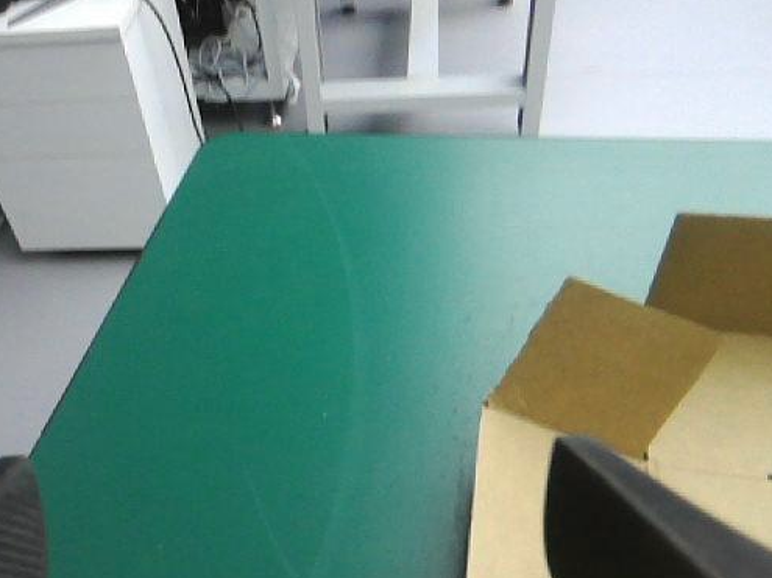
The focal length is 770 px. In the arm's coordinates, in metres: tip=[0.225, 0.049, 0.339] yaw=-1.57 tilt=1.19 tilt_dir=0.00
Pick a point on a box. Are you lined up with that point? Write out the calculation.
Box: pixel (676, 377)
Where the gripper would land if lowered straight down: below the picture
Gap right in the picture ≈ 0.196 m
Gap up in the picture ≈ 0.194 m
Picture right, in the arm's axes = (cos(yaw), sin(yaw)) = (cos(-1.57), sin(-1.57)) = (0.001, -1.000)
Picture up, in the arm's axes = (-sin(yaw), cos(yaw)) = (1.000, 0.001)
Move = gap right × picture right + gap up × picture up = 0.196 × (0.001, -1.000) + 0.194 × (1.000, 0.001) = (0.194, -0.196) m
Target = tip + move = (0.225, 0.049) + (0.194, -0.196) = (0.419, -0.147) m
Length of the move = √(0.194² + (-0.196)²) = 0.276 m
Lined up (within 0.02 m)? 0.276 ≥ 0.02, so no
